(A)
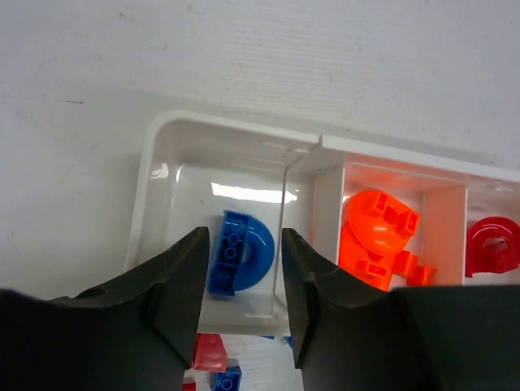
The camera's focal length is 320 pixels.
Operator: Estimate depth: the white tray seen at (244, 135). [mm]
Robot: 158 millimeters
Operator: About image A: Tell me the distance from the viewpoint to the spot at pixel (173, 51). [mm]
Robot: 209 millimeters
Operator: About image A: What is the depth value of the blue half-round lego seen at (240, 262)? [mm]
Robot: 184 millimeters
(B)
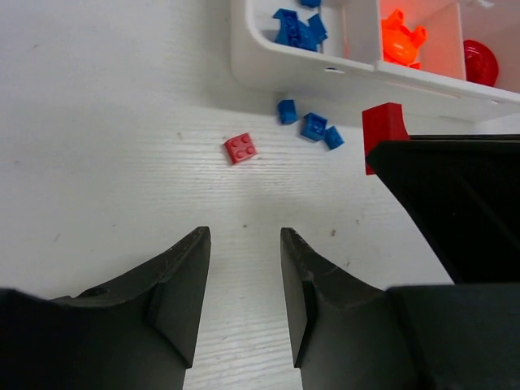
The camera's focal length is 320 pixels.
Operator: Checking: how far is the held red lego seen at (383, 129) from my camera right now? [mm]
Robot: 143 millimeters
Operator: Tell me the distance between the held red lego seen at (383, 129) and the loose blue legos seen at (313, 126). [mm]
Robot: 94 millimeters
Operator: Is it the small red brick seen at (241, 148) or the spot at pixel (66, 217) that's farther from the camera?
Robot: the small red brick seen at (241, 148)
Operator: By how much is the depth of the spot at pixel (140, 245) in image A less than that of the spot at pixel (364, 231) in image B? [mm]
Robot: 108 millimeters
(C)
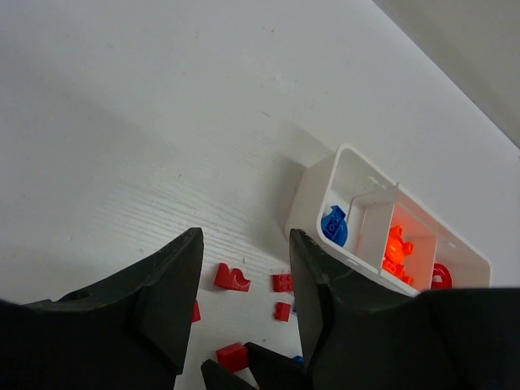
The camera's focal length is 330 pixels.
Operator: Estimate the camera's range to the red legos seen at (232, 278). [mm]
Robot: 264 millimeters
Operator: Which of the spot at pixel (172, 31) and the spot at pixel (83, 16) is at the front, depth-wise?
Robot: the spot at pixel (83, 16)
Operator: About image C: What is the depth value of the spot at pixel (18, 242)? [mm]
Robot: 210 millimeters
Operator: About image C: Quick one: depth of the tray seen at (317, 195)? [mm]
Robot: 291 millimeters
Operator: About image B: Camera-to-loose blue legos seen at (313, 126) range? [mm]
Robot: 232 millimeters
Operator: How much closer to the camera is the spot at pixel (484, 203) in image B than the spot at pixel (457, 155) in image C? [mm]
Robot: 428 millimeters
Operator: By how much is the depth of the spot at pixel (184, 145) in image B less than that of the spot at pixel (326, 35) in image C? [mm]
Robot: 206 millimeters
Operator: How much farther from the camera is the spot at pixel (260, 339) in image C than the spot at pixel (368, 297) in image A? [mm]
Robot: 219 millimeters
